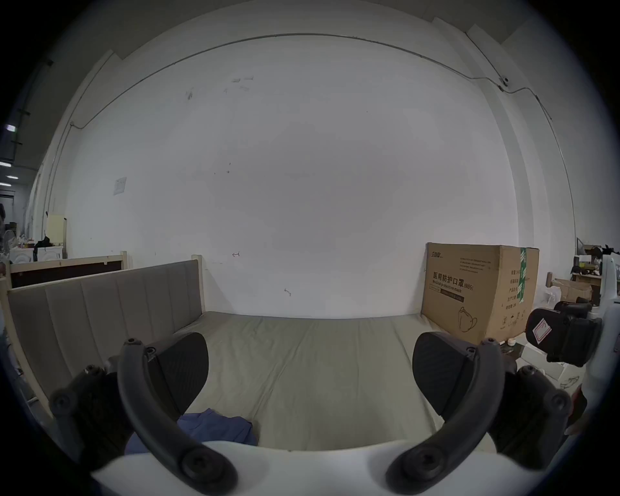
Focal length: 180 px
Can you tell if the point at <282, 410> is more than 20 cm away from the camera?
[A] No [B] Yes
B
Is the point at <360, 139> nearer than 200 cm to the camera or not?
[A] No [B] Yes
B
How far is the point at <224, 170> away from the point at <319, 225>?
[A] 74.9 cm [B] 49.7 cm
A
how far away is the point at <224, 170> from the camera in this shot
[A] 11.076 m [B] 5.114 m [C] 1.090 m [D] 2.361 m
C
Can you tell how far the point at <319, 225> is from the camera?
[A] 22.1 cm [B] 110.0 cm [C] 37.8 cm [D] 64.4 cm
B
